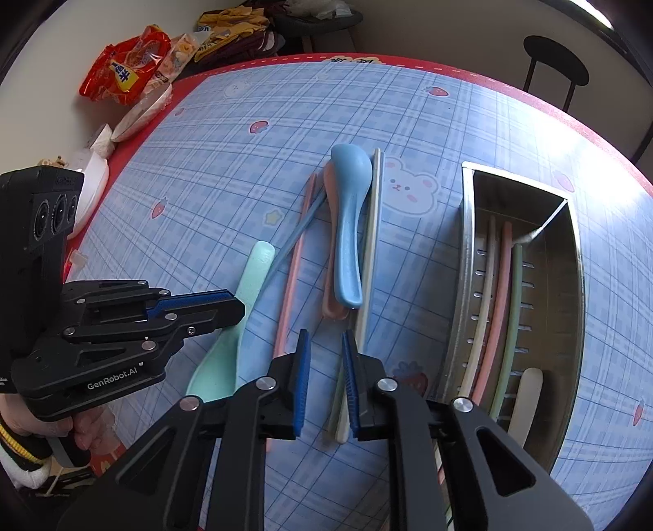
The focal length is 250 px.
1. please estimate depth for the point at column 208, row 323
(Unit: m) Round it. Answer in JSON.
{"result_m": 0.13}
2. Which one is closer to the lens, the point at column 392, row 294 or the point at column 369, row 133, in this image? Answer in JSON.
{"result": "point at column 392, row 294"}
3. Say which is nearer to the lens: the point at column 340, row 402 or the point at column 341, row 130. Answer in JSON.
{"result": "point at column 340, row 402"}
